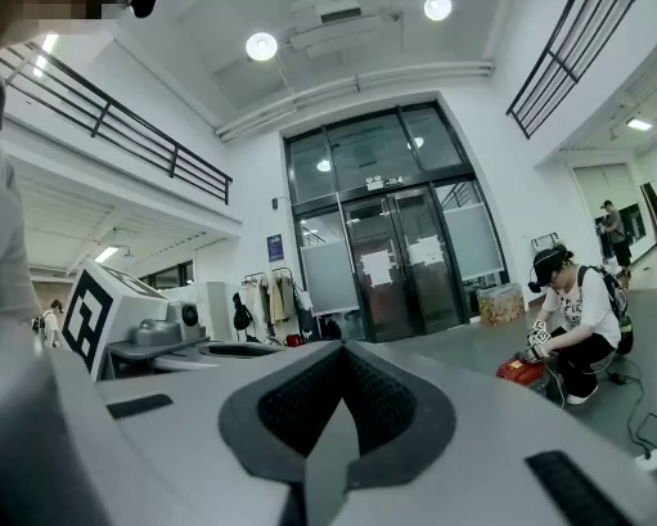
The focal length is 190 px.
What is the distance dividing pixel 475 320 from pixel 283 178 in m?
4.36

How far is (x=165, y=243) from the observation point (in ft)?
12.42

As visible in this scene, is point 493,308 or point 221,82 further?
point 221,82

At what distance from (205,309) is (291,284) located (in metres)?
1.73

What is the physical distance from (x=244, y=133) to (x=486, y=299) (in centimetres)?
569.6

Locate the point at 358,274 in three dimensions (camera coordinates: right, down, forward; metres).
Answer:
(0.505, 0.202, 3.317)

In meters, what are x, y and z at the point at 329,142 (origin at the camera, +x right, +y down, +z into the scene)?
(-0.005, -2.591, 3.730)

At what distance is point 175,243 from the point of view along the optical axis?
13.028 ft

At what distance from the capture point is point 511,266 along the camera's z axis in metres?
2.48

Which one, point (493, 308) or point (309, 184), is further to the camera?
point (309, 184)

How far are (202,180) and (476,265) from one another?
511.3 cm

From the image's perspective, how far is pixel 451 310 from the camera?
2.88 metres

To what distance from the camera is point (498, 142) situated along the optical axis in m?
2.46

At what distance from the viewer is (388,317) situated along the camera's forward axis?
124.77 inches

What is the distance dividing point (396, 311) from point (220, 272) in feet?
11.29

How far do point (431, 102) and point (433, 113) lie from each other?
0.32 m

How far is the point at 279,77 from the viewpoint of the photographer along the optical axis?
3.20m

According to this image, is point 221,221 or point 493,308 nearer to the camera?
point 493,308

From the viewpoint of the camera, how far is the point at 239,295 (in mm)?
3280

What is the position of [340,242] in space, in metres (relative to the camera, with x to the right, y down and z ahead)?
(0.206, -0.372, 3.485)

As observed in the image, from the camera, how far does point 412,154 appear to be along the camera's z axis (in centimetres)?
329.5
